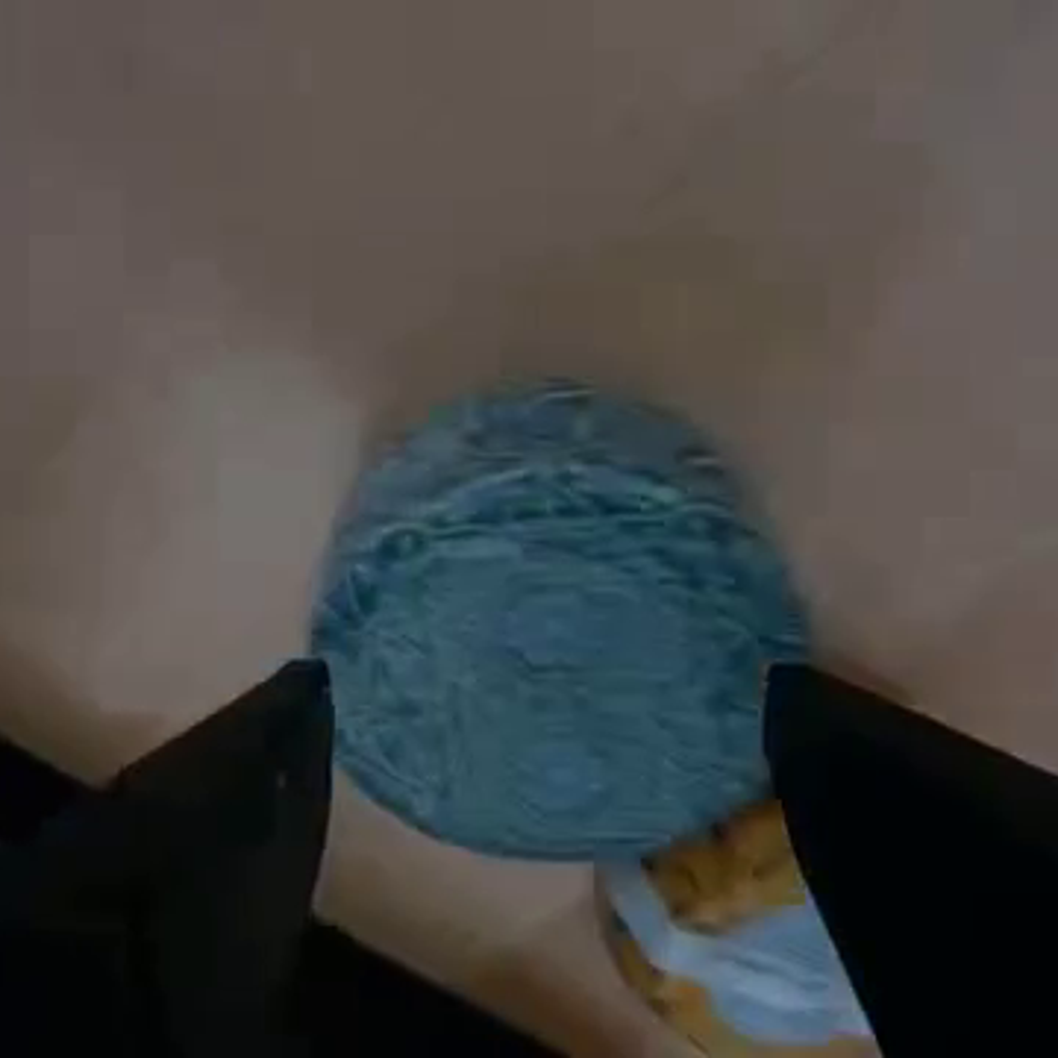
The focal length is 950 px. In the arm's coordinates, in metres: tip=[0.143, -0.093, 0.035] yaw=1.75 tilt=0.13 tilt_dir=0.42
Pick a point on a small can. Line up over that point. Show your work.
Small can: pixel (559, 615)
Spot straight below the gripper: (541, 675)
Error right in the image: about 0.001 m
Error up in the image: about 0.008 m
Image right, in the arm's axes = (cos(yaw), sin(yaw)) = (cos(1.75), sin(1.75)) = (-0.178, 0.984)
Image up, in the arm's axes = (-sin(yaw), cos(yaw)) = (-0.984, -0.178)
Move = error right * image right + error up * image up = 0.001 * (-0.178, 0.984) + 0.008 * (-0.984, -0.178) = (-0.008, 0.000) m
Target = tip + move = (0.143, -0.093) + (-0.008, 0.000) = (0.135, -0.093) m
Length of the move = sqrt((-0.008)^2 + 0.000^2) = 0.008 m
Lined up before the move (within 0.02 m)? 0.008 < 0.02, so yes
